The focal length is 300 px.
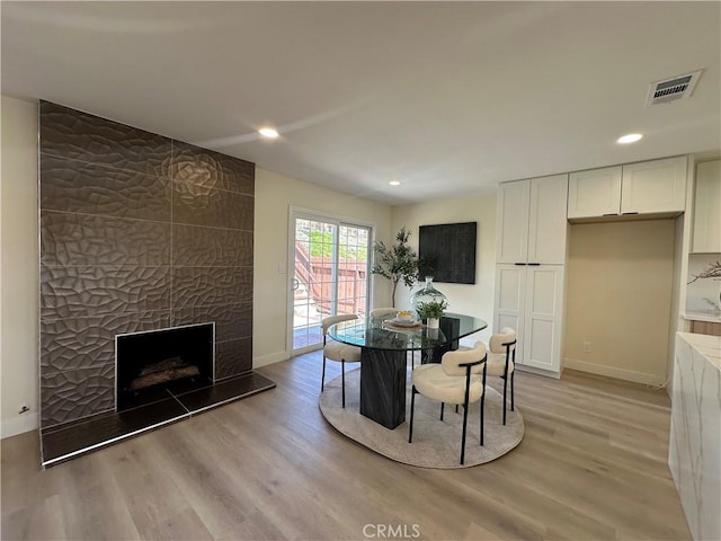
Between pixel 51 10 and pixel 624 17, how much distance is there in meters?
2.56

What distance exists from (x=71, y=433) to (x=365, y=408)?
222 centimetres

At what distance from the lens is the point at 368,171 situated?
11.6ft

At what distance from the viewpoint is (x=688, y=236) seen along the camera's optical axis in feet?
9.16

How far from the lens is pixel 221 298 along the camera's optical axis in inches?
127

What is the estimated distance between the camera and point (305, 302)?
14.0ft

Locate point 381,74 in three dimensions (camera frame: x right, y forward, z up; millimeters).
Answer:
(121, 1724, 1137)

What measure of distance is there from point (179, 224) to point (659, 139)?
4.31m

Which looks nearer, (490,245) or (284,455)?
(284,455)

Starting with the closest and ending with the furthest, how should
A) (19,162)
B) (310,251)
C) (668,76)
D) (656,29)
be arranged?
(656,29), (668,76), (19,162), (310,251)

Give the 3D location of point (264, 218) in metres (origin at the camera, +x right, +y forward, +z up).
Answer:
(-1.19, 3.67, 0.65)

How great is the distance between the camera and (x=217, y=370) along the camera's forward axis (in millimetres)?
3195

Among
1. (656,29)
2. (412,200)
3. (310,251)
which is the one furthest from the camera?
(412,200)

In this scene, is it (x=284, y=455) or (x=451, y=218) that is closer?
(x=284, y=455)

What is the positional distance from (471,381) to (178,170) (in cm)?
319

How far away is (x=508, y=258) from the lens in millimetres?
3836

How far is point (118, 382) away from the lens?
2572 millimetres

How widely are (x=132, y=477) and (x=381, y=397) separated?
171cm

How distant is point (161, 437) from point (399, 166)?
3.29 meters

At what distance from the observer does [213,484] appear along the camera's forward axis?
5.84 ft

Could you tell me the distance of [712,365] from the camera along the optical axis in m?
1.27

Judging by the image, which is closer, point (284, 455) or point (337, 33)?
point (337, 33)

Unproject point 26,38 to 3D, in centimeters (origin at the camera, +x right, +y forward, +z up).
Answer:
(-170, 151, 118)
